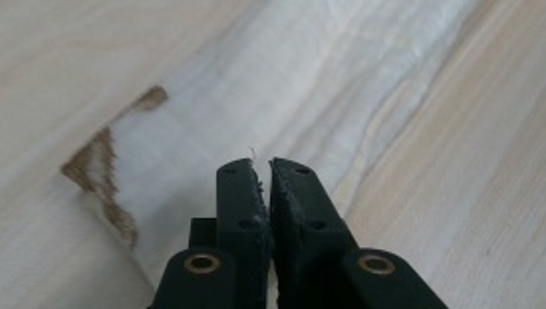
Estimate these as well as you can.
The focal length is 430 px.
<question>Please compare the spot at x=417, y=286 and the spot at x=376, y=32 and say which is nearer to the camera.</question>
<answer>the spot at x=417, y=286</answer>
<question>Report the depth value at the spot at x=110, y=250. Use inches.</question>
<answer>4.9 inches</answer>
<question>Depth reading at the spot at x=423, y=6 (inches)?</question>
<answer>7.7 inches</answer>
<question>For this image, determine the depth of the spot at x=116, y=88. Use inches.</question>
<answer>5.9 inches</answer>
<question>What's the z-distance of the spot at x=292, y=2 from the camera (inches)?</question>
<answer>7.2 inches</answer>
<question>Give me the depth of the spot at x=503, y=12. Use inches.</question>
<answer>8.0 inches</answer>
